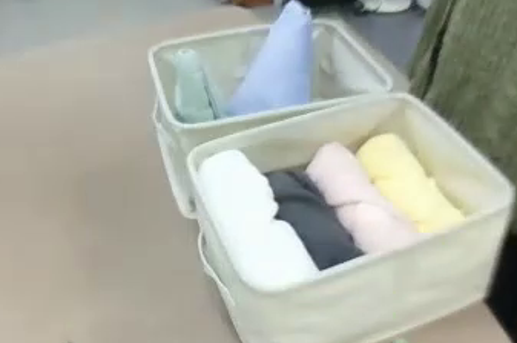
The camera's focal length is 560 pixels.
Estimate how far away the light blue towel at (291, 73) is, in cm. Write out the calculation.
Real size ~ 8.8 cm
Edges: (256, 54), (311, 85)
Size in the image = sqrt((311 - 256)**2 + (85 - 54)**2) = 63 px
Depth = focal length * real size / size in the image = 560 * 8.8 / 63 = 78.2 cm
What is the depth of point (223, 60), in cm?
78.7
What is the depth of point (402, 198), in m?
0.59
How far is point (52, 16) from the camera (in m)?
3.42
